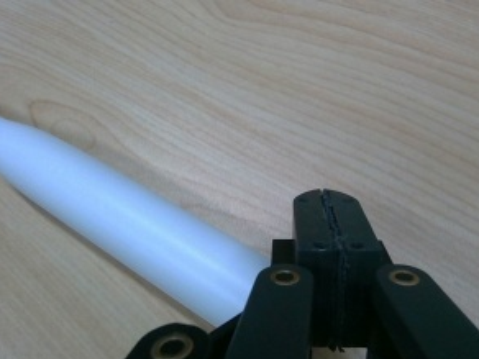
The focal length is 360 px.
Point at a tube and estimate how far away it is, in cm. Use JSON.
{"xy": [191, 259], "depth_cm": 9.6}
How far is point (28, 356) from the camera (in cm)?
11.6
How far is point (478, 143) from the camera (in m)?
0.138
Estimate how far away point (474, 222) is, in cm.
12.5
